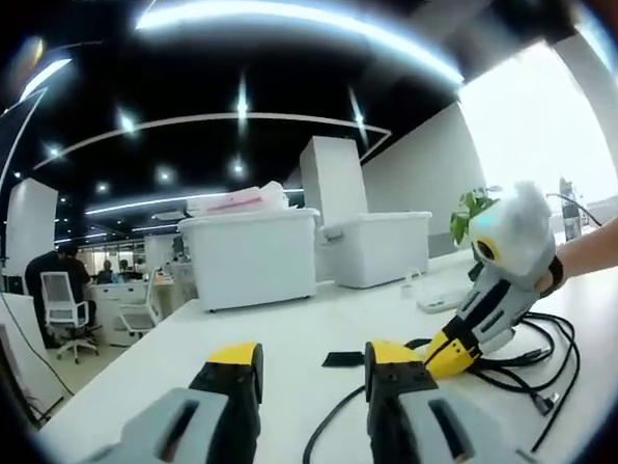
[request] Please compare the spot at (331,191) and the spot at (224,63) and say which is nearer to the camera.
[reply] The spot at (224,63).
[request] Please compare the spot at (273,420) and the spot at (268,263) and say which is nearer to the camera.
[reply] The spot at (273,420).
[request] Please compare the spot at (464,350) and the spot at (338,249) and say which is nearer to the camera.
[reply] The spot at (464,350).
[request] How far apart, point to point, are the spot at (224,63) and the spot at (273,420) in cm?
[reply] Around 274.6 centimetres.
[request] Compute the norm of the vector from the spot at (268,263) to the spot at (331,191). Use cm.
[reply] Around 254.7 centimetres.
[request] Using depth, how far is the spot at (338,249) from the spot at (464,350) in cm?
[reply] Around 65.1 centimetres.
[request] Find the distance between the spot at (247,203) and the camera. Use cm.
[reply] Around 64.5 centimetres.
